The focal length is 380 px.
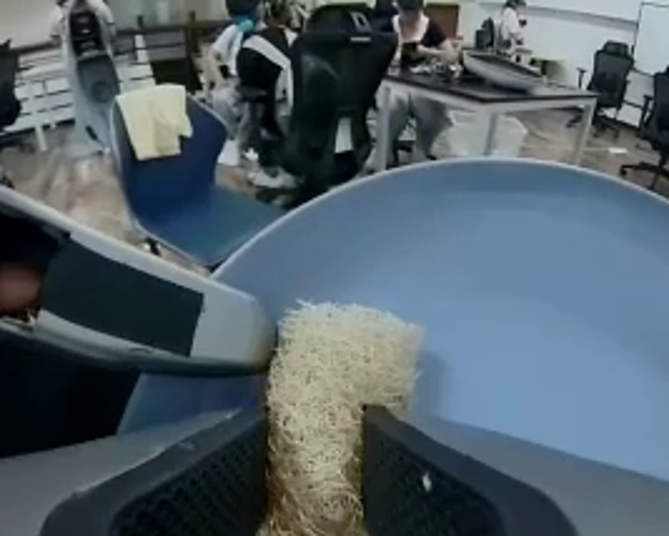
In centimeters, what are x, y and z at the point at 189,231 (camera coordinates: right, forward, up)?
(-46.4, 115.4, 11.2)

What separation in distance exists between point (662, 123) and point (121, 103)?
13.170 feet

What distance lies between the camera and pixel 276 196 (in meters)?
2.22

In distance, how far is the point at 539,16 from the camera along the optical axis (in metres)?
4.63

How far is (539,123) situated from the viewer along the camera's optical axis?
4.07 m

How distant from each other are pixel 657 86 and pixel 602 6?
2403 millimetres

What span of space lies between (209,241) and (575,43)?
5.91 meters

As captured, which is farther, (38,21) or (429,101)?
(38,21)

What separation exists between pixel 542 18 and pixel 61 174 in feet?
21.37

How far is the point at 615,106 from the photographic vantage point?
3.86 metres

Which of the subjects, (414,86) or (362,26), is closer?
(362,26)

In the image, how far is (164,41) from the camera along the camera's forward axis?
4305 mm

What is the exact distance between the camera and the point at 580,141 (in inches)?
86.04

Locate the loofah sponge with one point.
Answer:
(316,419)

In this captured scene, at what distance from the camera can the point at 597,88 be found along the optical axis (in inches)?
156.64

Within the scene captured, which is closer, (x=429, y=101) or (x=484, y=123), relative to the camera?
(x=484, y=123)

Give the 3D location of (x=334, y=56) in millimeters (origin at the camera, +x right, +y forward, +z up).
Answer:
(6, 1332, 820)

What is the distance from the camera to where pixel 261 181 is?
2497mm
